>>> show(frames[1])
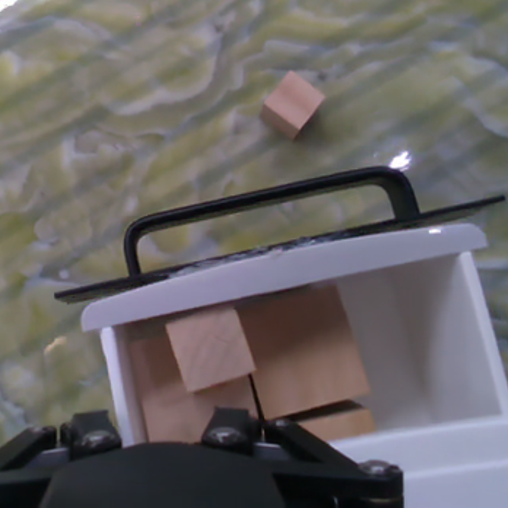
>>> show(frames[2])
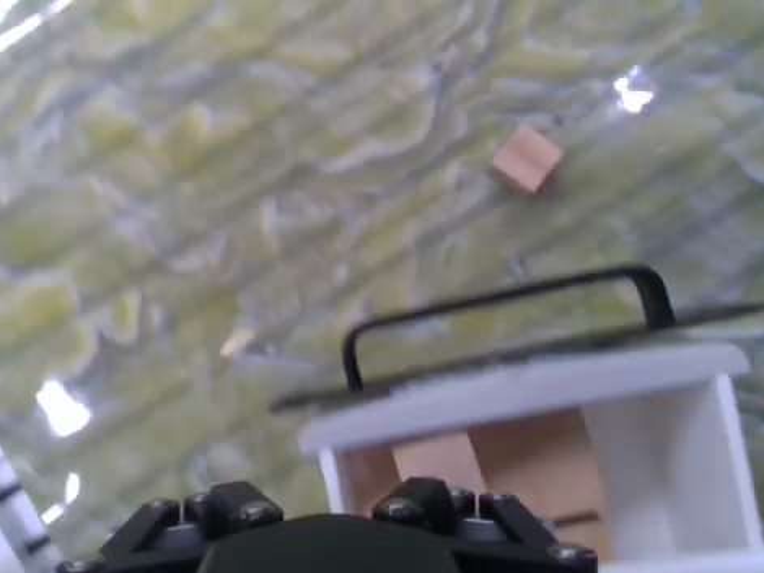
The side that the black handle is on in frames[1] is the right.
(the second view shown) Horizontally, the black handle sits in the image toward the right.
